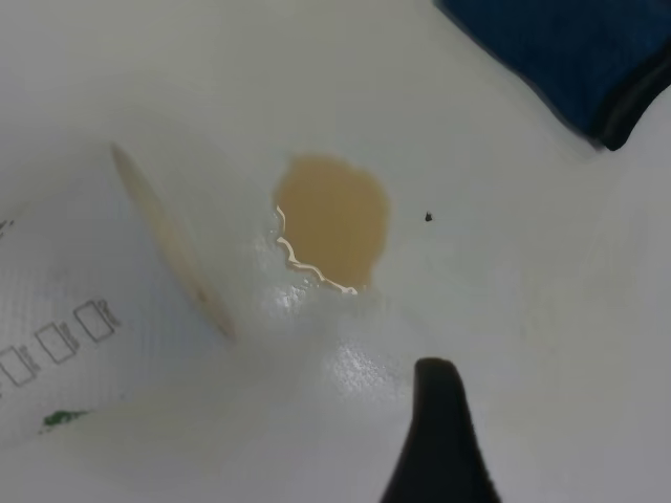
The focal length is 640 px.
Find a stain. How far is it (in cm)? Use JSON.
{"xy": [331, 204], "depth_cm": 31.6}
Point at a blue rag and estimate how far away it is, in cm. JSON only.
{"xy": [594, 57], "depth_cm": 34.7}
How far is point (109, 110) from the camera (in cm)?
29.6
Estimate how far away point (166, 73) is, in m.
0.30
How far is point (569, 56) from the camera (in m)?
0.34
